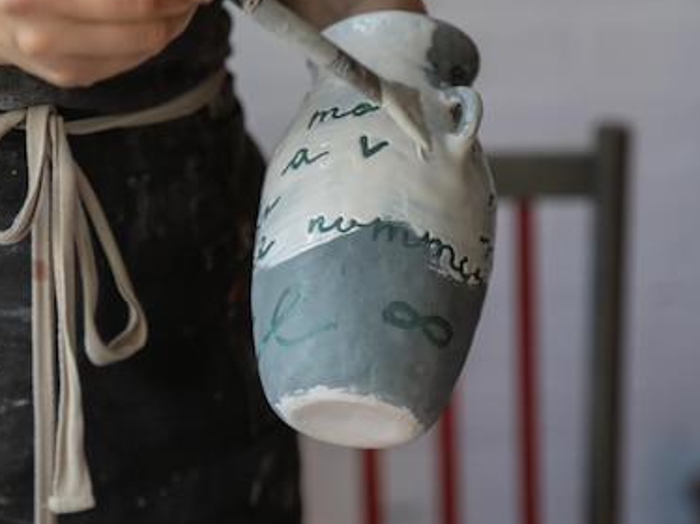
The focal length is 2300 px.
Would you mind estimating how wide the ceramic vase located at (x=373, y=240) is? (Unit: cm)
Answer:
10.3 centimetres
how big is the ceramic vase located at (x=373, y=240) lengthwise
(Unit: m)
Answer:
0.192 metres
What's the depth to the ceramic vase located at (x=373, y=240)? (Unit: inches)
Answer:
39.8 inches
